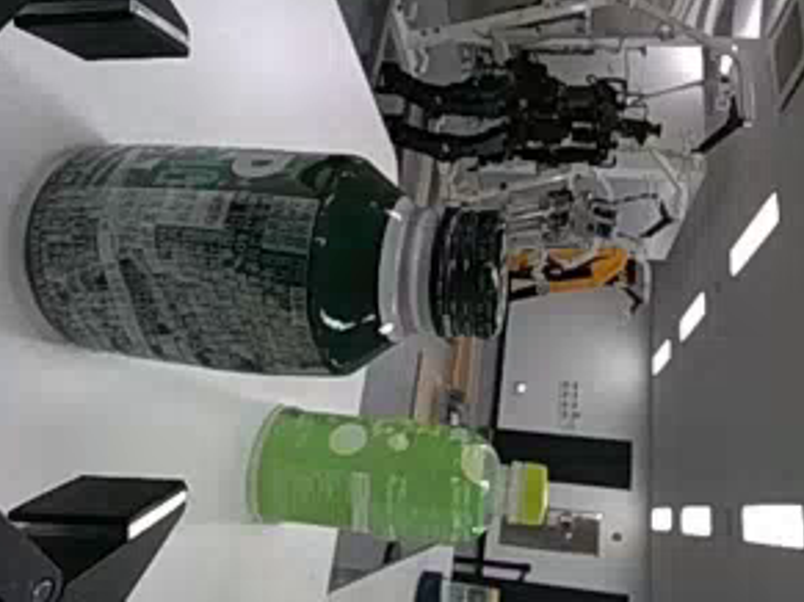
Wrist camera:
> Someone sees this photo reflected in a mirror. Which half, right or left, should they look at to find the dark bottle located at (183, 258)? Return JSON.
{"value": "right"}
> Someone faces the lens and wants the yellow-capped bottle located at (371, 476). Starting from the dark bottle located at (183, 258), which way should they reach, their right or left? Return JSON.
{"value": "left"}
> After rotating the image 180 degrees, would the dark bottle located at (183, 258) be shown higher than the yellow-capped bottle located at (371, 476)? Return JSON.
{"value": "no"}
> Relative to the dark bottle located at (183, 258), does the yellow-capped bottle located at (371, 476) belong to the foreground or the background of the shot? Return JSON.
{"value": "the background"}
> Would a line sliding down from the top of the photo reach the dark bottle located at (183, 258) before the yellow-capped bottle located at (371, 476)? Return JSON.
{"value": "yes"}
